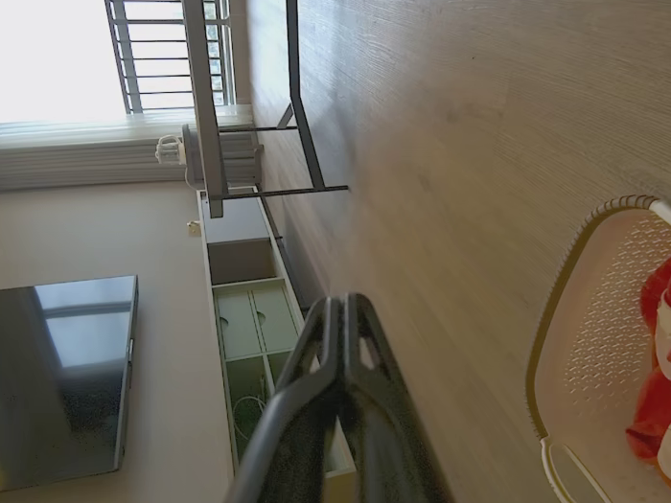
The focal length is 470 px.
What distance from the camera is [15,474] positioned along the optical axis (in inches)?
60.90

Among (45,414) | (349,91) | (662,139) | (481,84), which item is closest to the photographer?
(662,139)

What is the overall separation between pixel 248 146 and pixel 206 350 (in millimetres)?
1806

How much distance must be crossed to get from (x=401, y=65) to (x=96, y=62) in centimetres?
294.0

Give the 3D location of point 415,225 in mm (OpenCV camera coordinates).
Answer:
(191, -62, 1119)

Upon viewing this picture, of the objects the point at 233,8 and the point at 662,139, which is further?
the point at 233,8

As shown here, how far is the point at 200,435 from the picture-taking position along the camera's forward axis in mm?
1807

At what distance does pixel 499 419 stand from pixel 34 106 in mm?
3643

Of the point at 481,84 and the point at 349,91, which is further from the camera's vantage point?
the point at 349,91

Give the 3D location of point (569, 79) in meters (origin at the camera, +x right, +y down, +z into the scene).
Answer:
(0.309, -0.228, 0.607)

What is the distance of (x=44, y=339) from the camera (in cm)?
205.2

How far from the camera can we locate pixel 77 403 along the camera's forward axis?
1.788 meters

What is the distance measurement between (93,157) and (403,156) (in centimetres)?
284.4

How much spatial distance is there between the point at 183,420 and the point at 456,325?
1308 millimetres

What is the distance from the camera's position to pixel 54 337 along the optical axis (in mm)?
2065

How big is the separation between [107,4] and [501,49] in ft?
10.599

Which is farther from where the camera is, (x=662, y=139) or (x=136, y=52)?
(x=136, y=52)

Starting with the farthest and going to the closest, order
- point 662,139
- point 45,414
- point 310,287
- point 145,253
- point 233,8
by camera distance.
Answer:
point 233,8 > point 145,253 > point 310,287 > point 45,414 > point 662,139

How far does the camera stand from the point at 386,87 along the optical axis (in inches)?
47.02

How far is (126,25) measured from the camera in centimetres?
317.0

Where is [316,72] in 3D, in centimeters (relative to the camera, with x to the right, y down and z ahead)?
(-7.0, -68.8, 178.0)

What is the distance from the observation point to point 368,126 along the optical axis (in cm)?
135.1

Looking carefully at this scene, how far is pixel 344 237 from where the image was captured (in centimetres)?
171.0
